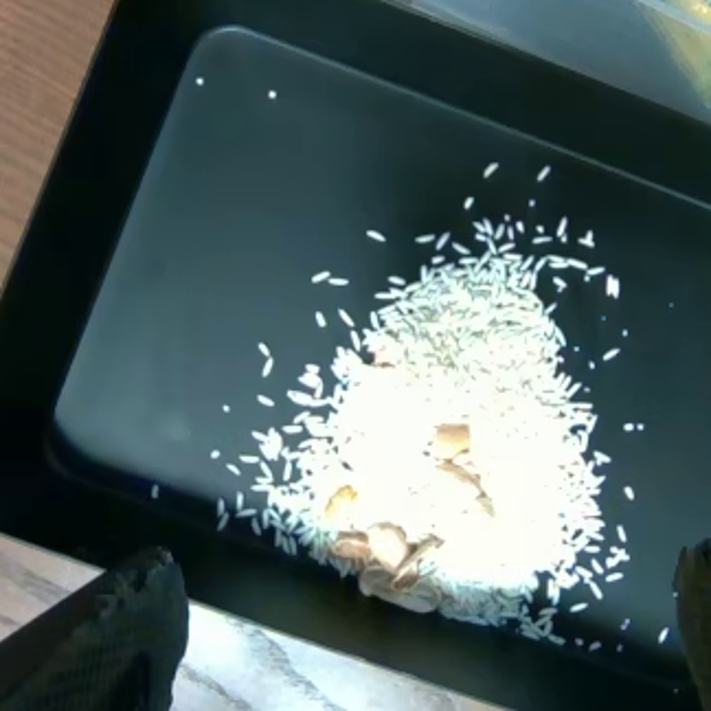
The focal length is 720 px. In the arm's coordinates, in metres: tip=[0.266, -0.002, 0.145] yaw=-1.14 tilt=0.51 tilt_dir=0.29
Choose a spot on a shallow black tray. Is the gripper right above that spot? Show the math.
Shallow black tray: at (227, 178)
Where the gripper would land: (386, 449)
Gap right in the image ~ -0.057 m
Gap up in the image ~ 0.092 m
Image right, in the arm's axes = (cos(yaw), sin(yaw)) = (cos(-1.14), sin(-1.14)) = (0.418, -0.909)
Image up, in the arm's axes = (-sin(yaw), cos(yaw)) = (0.909, 0.418)
Move = gap right * image right + gap up * image up = -0.057 * (0.418, -0.909) + 0.092 * (0.909, 0.418) = (0.060, 0.090) m
Goal = tip + move = (0.266, -0.002) + (0.060, 0.090) = (0.326, 0.088) m
Length of the move = sqrt(0.060**2 + 0.090**2) = 0.108 m
Lined up (within 0.02 m)? 0.108 >= 0.02, so no
